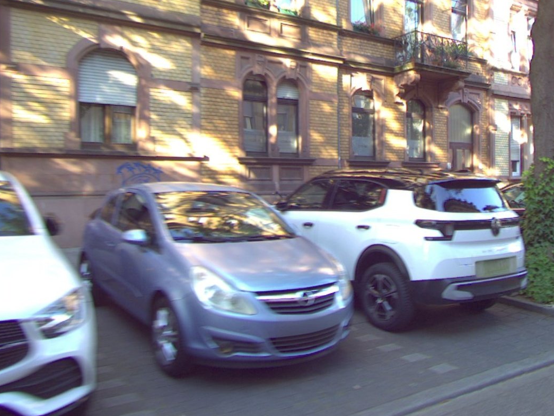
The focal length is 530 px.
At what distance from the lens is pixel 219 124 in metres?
12.1

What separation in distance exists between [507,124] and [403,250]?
14784 millimetres

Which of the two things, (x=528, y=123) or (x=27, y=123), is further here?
(x=528, y=123)

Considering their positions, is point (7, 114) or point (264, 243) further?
point (7, 114)

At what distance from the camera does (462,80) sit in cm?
1564

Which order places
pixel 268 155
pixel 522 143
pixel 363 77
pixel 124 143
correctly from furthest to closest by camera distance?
1. pixel 522 143
2. pixel 363 77
3. pixel 268 155
4. pixel 124 143

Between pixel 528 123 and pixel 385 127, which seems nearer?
pixel 385 127

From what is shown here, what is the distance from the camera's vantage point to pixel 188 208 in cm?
667

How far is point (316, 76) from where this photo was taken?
13.5 m

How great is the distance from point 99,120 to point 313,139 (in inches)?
205

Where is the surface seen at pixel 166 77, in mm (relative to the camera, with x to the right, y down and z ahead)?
(-2386, -2709, 11364)

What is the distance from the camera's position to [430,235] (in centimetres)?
520

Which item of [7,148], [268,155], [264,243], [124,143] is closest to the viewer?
[264,243]

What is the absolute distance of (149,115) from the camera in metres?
11.2

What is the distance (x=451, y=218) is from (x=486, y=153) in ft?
45.1

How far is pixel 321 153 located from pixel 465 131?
6956 millimetres

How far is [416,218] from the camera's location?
211 inches

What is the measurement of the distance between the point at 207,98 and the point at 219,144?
39.7 inches

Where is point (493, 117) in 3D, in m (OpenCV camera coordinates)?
(7.38, -2.97, 17.62)

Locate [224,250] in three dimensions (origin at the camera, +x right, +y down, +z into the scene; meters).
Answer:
(-0.43, 0.33, 4.37)

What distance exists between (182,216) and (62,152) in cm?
455

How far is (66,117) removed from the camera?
10.3 meters

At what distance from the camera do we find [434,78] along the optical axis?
16145 millimetres
